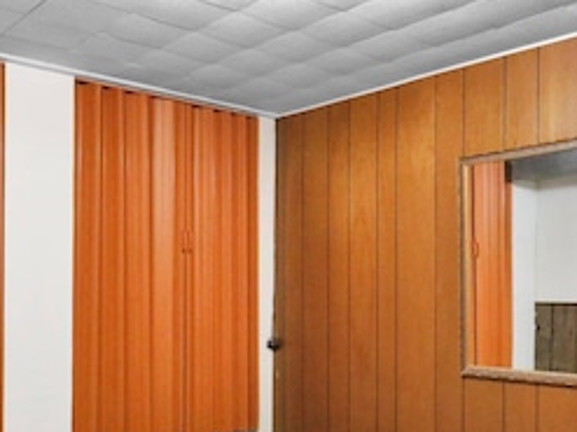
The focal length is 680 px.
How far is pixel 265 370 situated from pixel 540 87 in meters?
2.51

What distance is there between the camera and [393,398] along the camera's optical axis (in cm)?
375

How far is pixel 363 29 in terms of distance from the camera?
10.3 ft

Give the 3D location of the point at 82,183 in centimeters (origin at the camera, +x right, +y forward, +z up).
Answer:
(-113, 389, 16)

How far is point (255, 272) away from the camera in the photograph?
4549 millimetres

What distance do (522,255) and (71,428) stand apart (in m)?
2.56

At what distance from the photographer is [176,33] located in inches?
128

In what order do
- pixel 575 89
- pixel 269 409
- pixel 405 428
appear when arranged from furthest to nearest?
1. pixel 269 409
2. pixel 405 428
3. pixel 575 89

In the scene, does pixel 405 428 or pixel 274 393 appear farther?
pixel 274 393

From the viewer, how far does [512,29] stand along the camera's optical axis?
10.1 ft

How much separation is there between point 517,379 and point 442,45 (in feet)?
5.40

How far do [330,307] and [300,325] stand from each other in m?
0.31

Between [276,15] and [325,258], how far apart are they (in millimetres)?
1698

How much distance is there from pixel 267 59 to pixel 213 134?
3.23ft

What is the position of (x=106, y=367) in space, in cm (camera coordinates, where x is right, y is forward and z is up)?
(-103, 387, -88)

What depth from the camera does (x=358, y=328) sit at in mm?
3990

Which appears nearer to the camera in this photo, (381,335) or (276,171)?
(381,335)

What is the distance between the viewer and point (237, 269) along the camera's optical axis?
4.47 metres

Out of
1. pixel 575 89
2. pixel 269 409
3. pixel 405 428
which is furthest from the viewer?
pixel 269 409

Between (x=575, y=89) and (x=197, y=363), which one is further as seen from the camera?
(x=197, y=363)

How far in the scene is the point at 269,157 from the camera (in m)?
4.71

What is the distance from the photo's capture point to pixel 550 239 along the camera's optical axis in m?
3.18

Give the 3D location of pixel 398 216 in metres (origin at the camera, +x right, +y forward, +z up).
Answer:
(0.63, 3.82, -0.01)
